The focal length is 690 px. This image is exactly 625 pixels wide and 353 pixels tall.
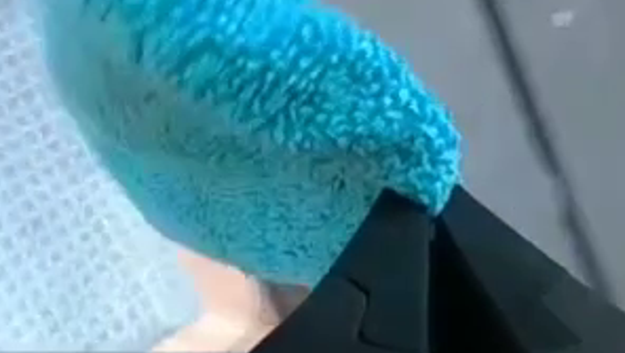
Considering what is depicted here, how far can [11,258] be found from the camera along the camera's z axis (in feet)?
0.965

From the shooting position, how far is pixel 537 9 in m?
1.894

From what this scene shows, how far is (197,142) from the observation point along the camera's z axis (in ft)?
0.359

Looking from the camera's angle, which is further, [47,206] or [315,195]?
[47,206]

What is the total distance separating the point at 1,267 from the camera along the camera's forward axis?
0.956 feet

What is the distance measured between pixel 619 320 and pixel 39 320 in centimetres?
27.4

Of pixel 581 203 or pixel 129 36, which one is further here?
pixel 581 203

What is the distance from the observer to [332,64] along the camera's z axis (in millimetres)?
94

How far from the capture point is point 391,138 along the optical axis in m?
0.096

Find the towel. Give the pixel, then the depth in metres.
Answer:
[398,165], 0.098 metres

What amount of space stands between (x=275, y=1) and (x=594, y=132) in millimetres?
2049

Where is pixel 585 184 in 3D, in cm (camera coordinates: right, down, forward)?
(77.2, 2.4, 192.1)

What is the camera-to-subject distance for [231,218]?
121 mm

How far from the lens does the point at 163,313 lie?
12.89 inches

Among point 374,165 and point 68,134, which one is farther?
point 68,134

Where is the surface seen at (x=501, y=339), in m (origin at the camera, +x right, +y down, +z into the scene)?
(0.018, 0.015, 0.067)

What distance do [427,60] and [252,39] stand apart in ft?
5.238
